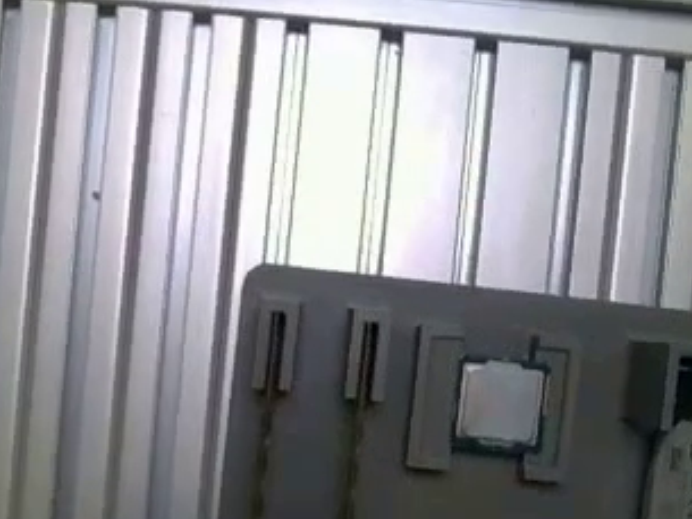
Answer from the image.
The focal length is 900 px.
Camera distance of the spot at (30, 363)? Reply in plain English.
It's 36.2 cm away.

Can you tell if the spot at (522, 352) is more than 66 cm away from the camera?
no

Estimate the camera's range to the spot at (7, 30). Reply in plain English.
Approximately 37.5 cm.

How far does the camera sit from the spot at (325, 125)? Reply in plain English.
About 37.7 cm.

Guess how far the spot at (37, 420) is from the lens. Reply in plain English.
Approximately 35.9 cm.

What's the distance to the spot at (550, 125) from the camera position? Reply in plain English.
Around 38.2 cm.

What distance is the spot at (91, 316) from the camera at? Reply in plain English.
36.4 cm, roughly.

